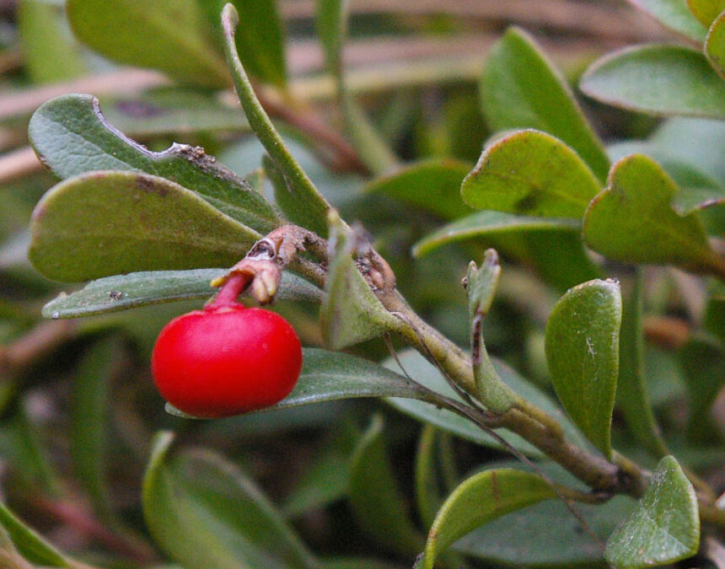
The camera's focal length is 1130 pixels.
Q1. Compute the depth of the glossy red fruit at x=225, y=361 in camera coordinates. Give it in metres.
A1. 0.060 m

Q2. How far back from the lens is the green leaf at x=159, y=292, in metres?
A2. 0.067 m

Q3. For this image, determine the depth of the spot at pixel x=716, y=45. Give it in metres.
A3. 0.074 m

Q4. Estimate the true distance between the green leaf at x=159, y=292 and the glossy red fruit at x=225, y=361. Give it in metres.
A4. 0.009 m

Q5. How far is the spot at pixel x=122, y=149 located from the spot at pixel x=716, y=45, in metres?
A5. 0.039 m

Q6. From this vantage point, how far off is the spot at pixel x=634, y=389, in metres?
A6. 0.085 m

Q7. In this picture, how far from the camera is the spot at pixel x=203, y=402, in metres?
A7. 0.060 m

